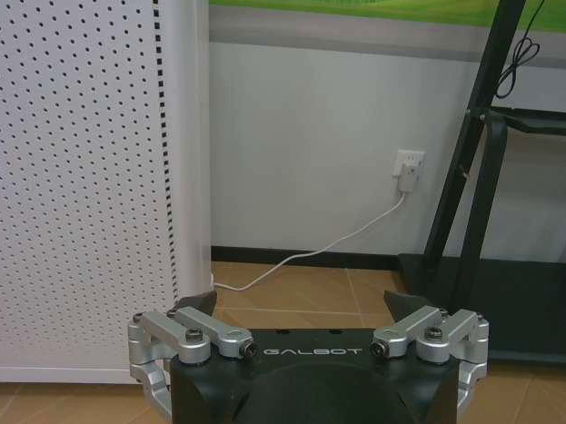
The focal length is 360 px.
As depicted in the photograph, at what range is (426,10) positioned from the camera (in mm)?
913

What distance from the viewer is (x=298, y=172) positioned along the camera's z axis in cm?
110.5

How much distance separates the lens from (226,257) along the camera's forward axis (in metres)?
1.224

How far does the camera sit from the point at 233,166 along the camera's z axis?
1.092 m

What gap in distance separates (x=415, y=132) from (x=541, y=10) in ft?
1.365

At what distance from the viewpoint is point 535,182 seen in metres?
1.135

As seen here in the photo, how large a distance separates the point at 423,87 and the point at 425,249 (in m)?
0.488

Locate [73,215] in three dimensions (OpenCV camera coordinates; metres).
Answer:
(-0.325, 0.006, 0.552)

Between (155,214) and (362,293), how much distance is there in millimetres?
783

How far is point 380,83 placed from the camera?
0.991 meters

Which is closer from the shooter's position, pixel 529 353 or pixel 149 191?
pixel 149 191

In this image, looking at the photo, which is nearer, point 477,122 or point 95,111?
point 95,111

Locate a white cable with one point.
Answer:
(295, 256)

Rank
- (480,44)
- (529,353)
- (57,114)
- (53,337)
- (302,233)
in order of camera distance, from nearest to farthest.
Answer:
(57,114) < (53,337) < (529,353) < (480,44) < (302,233)

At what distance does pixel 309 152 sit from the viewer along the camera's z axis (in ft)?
3.527

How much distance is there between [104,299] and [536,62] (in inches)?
47.49

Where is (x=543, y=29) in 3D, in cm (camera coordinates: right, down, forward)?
(68.5, -48.0, 93.7)

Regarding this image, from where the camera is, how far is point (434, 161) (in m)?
1.094
